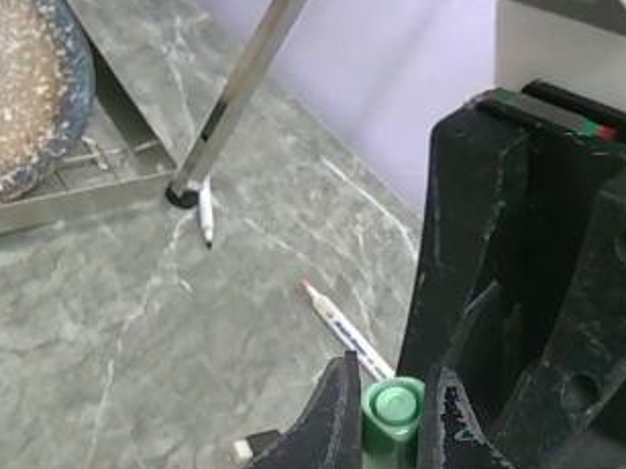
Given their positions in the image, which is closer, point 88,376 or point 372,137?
point 88,376

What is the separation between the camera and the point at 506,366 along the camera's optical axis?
0.19m

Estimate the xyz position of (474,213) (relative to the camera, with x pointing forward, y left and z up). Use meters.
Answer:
(0.166, -0.034, 0.004)

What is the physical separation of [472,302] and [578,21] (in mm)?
61

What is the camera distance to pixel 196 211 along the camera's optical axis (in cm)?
59.4

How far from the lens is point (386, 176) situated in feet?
2.62

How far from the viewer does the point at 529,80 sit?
17.7 centimetres

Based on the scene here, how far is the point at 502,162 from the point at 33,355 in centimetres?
36.4

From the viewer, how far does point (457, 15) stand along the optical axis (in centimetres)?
70.1

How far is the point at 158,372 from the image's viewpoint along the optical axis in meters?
0.49

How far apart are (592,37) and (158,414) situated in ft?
1.23

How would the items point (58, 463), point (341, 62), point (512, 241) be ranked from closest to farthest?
point (512, 241) < point (58, 463) < point (341, 62)

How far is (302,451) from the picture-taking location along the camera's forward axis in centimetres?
10.0

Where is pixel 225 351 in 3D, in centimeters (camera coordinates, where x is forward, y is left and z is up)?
(52.4, 5.5, -7.6)

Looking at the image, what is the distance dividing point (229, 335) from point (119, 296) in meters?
0.07

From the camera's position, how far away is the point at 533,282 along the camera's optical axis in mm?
180

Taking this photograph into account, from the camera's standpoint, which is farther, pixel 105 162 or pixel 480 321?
pixel 105 162

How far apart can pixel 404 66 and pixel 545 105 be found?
0.59 meters

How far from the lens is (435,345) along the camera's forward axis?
0.17 m

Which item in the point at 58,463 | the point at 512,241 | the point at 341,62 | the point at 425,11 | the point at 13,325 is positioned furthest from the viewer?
the point at 341,62

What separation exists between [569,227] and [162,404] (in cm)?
35.5

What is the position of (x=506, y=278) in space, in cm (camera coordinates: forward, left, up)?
(17.5, -4.4, -1.0)
